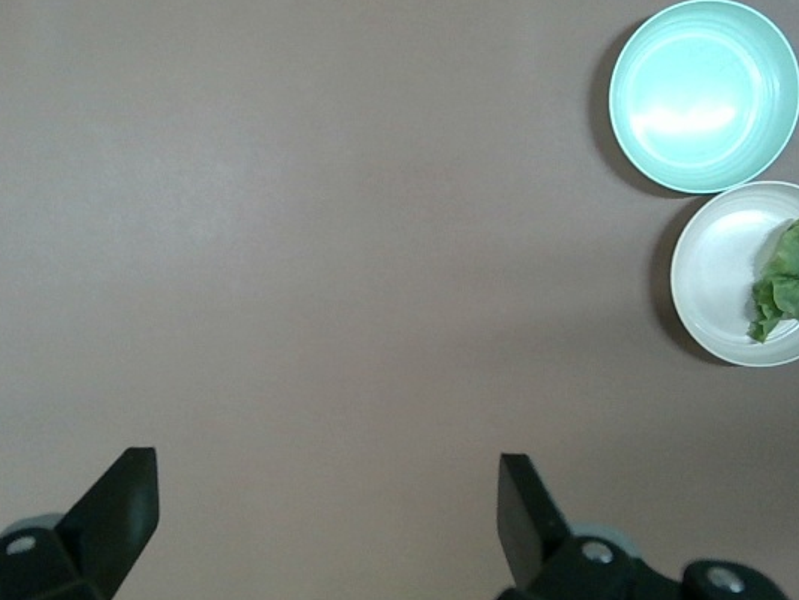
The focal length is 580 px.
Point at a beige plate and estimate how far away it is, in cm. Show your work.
Pixel: (720, 270)
Opposite edges: (754, 183), (754, 367)
Size in pixels = 367 - 183 = 184 px
Real size ~ 19.7 cm
Depth = focal length * real size / size in pixels = 580 * 19.7 / 184 = 62.1 cm
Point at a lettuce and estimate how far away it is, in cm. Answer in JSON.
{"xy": [790, 283], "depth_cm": 60.5}
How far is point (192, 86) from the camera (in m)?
0.62
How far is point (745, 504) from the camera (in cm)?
64.9
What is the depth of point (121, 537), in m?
0.13
